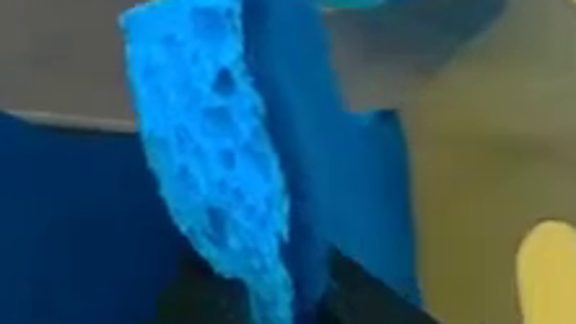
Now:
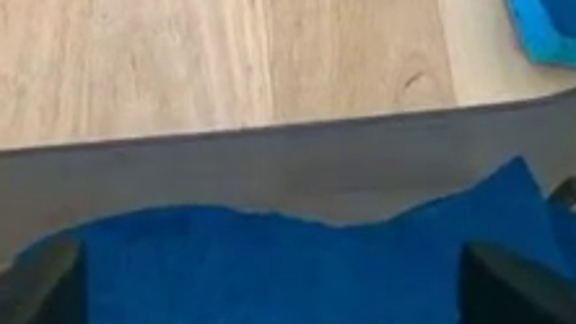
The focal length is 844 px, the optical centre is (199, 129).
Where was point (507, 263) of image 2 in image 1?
on the gripper
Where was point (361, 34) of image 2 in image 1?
out of view
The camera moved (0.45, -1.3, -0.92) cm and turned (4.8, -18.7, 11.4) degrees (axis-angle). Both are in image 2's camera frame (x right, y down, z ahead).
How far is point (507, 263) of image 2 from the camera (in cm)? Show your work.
Match in image 1: it moves with the camera, so can't triangulate
Depth by eye ~ 9.6 cm
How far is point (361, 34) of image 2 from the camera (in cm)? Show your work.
Match in image 1: out of view, so can't triangulate
Depth by eye ~ 22.5 cm
